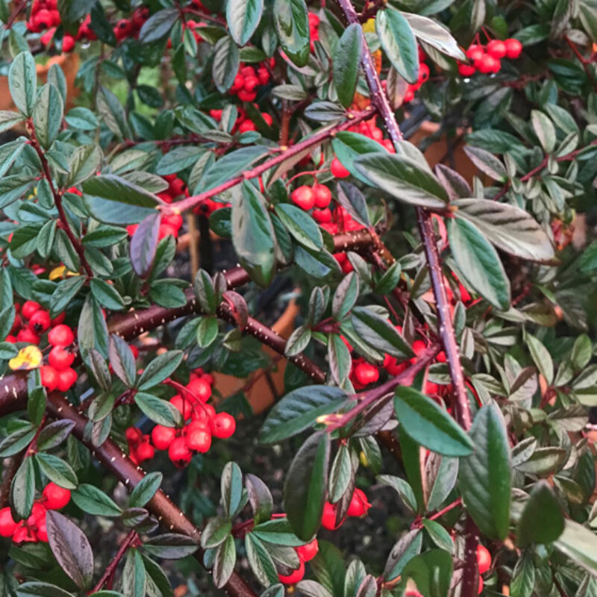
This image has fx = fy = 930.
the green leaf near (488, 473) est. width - 0.016 metres
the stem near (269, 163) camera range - 0.347 metres
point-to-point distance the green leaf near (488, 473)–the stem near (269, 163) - 0.136 metres
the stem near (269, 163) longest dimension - 0.085 metres
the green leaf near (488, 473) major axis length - 0.043 metres
